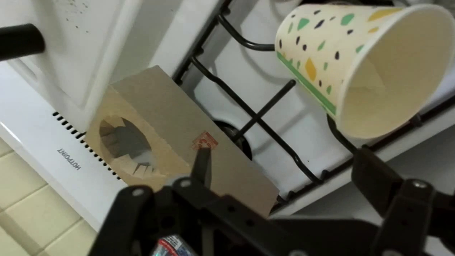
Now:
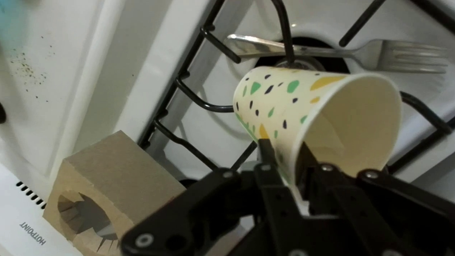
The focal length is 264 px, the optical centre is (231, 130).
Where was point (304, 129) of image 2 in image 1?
[359, 59]
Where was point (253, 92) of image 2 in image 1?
[300, 28]
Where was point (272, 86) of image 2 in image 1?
[322, 20]
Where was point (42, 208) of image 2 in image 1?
[77, 137]
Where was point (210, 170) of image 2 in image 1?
[241, 112]
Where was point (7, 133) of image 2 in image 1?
[45, 63]
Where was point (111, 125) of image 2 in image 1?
[147, 60]
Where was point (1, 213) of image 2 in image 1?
[41, 138]
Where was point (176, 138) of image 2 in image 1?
[211, 76]
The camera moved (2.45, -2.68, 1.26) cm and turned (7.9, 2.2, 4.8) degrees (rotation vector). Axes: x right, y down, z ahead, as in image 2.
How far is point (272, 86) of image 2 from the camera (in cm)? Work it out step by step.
In image 1: (322, 20)
Lens distortion: small
Corrected for the turn = (322, 20) rotated by (-7.9, -2.2, -4.8) degrees = (299, 55)
Shift in y = 55 - 86 = -31 px
Pixels from centre = 55 - 130 = -75 px
Depth = (focal length * move down - pixels from centre * move ahead) / shift = (264 * (-2.68) - (-75) * 1.26) / (-31) = (-707.52 - (-94.5)) / (-31) = -613.02 / (-31) = 19.8 cm
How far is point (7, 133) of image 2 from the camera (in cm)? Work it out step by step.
In image 1: (45, 63)
Lens distortion: small
Corrected for the turn = (45, 63) rotated by (-7.9, -2.2, -4.8) degrees = (30, 115)
Shift in x = 30 - 7 = 23 px
Pixels from centre = 30 - 231 = -201 px
Depth = (focal length * move right - pixels from centre * move ahead) / shift = (264 * 2.45 - (-201) * 1.26) / 23 = (646.8 - (-253.26)) / 23 = 900.06 / 23 = 39.1 cm
